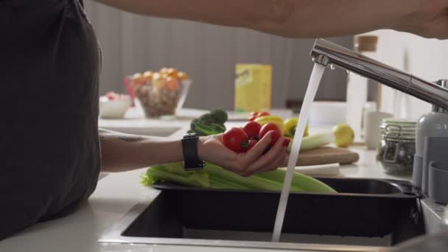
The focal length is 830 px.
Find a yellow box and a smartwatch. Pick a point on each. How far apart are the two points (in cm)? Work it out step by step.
Yellow box: at (253, 88), depth ~ 294.6 cm
Smartwatch: at (191, 153), depth ~ 155.8 cm
Difference in the image plane ~ 25.0 cm
Depth difference = 294.6 - 155.8 = 138.8 cm
Straight-line distance = sqrt(difference in the image plane**2 + depth difference**2) = sqrt(25.0**2 + 138.8**2) = 141.0 cm
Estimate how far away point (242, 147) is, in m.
1.557
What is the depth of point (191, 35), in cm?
410.9
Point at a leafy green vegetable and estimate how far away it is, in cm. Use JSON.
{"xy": [230, 179], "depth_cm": 159.8}
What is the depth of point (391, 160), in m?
1.805
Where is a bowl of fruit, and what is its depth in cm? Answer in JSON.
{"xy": [159, 91], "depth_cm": 293.1}
